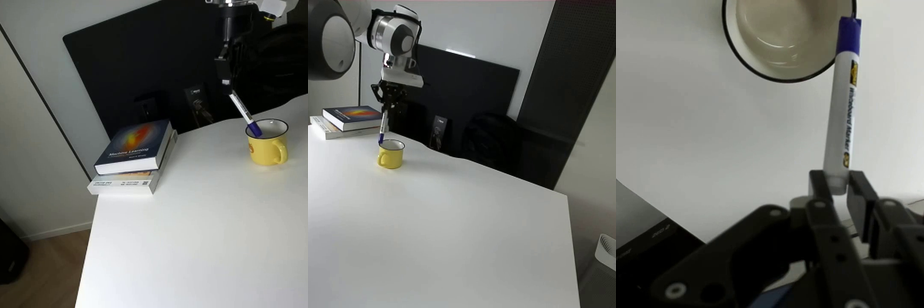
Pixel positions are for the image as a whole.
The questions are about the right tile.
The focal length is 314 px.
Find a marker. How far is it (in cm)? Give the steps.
Pixel: (842, 111)
Edges: (830, 104), (853, 107)
Size in pixels = √((853 − 830)² + (107 − 104)²) = 23 px
True size ≈ 1.3 cm
Depth = focal length × true size / size in pixels = 314 × 1.3 / 23 = 17.7 cm
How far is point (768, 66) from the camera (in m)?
0.251
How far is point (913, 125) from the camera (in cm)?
38.8
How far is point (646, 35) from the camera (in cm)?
30.5
